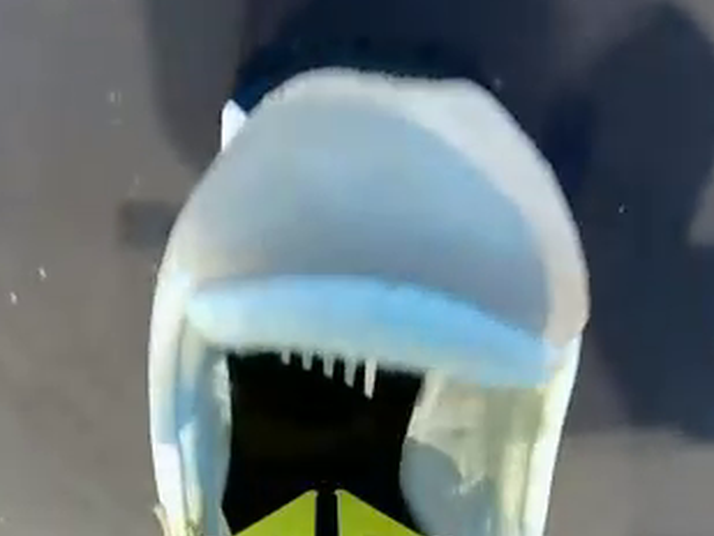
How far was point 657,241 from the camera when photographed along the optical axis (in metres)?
0.16

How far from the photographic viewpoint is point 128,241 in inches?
6.43

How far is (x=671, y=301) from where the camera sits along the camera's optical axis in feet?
0.55

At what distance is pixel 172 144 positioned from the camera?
151 mm

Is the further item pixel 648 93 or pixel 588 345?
pixel 588 345

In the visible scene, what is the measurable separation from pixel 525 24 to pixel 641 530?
0.865 ft

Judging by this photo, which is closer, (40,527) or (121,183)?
(121,183)

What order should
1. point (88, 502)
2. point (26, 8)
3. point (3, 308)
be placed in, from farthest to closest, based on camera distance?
point (88, 502) → point (3, 308) → point (26, 8)

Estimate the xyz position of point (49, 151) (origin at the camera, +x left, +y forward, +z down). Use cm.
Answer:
(11.2, 15.1, -4.5)

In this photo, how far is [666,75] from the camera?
0.14 m

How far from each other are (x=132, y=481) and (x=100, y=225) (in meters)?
0.13

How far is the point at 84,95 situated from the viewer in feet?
0.47

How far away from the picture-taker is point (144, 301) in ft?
0.56

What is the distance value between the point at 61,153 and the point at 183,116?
0.05 metres

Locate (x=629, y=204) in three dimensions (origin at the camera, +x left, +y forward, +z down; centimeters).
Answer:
(-9.8, 15.5, -2.4)

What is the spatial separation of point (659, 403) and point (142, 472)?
0.802 ft

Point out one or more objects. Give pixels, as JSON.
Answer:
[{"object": "white fabric shoe", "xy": [380, 227]}]

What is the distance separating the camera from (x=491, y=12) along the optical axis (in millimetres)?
136
